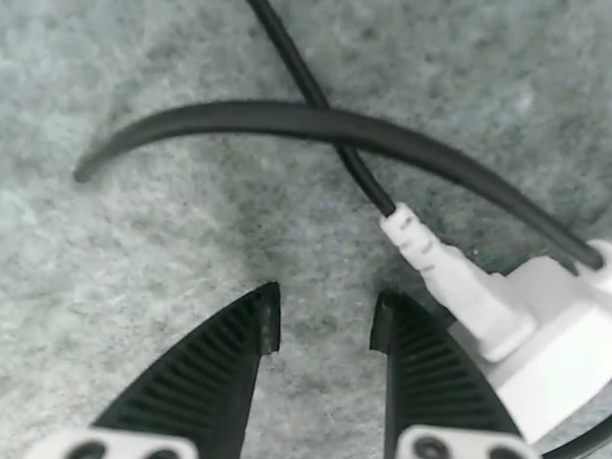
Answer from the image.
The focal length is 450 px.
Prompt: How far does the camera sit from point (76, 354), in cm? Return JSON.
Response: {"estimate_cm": 14.3}

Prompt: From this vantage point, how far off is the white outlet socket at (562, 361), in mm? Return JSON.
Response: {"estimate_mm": 96}

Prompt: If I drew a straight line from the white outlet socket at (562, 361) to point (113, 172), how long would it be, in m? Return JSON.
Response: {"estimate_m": 0.110}

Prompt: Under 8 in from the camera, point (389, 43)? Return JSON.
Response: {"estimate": true}

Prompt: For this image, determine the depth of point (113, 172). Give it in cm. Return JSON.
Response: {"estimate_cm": 10.8}

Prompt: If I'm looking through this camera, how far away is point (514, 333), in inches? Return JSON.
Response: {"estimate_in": 3.9}

